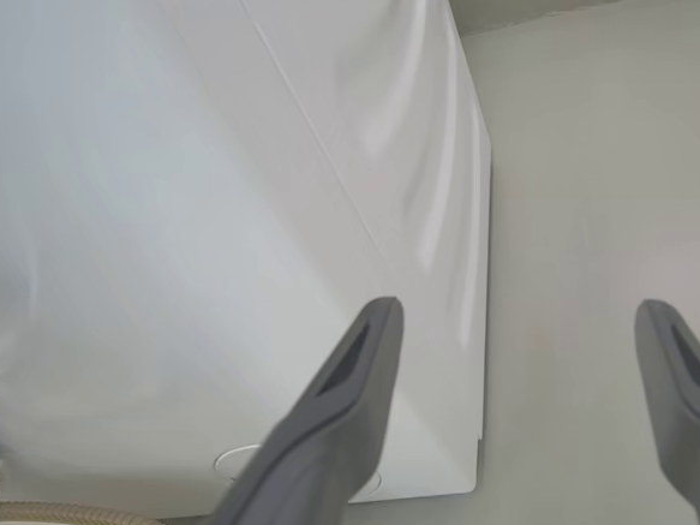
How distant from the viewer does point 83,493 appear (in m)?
0.479

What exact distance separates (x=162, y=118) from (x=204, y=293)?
0.091m

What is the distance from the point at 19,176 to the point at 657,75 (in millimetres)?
694

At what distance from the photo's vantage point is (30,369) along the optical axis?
0.345 meters

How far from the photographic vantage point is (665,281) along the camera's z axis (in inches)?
18.91

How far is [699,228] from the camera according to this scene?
1.639 ft

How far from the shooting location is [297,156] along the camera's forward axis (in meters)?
0.243

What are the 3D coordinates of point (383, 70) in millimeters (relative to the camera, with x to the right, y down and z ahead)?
(19, -115, 355)

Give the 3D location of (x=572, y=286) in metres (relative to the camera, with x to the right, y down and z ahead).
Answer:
(0.202, 0.025, 0.521)

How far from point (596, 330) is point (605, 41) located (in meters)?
0.489

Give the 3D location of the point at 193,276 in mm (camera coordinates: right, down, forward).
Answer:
(-61, 6, 262)

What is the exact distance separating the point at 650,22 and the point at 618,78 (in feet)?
0.474

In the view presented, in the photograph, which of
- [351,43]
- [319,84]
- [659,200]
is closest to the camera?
[319,84]

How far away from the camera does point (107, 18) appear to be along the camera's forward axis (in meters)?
0.176

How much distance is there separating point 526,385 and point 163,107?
0.377m

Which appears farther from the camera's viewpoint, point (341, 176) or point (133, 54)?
point (341, 176)

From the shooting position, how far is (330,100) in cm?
27.9

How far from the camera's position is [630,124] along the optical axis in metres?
0.633

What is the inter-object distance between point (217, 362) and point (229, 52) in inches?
6.24

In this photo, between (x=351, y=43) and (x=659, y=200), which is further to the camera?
(x=659, y=200)

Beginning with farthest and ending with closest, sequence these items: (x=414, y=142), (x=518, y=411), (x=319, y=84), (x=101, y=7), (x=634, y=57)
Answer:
1. (x=634, y=57)
2. (x=518, y=411)
3. (x=414, y=142)
4. (x=319, y=84)
5. (x=101, y=7)

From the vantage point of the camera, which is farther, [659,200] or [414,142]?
[659,200]

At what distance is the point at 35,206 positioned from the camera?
0.244 metres
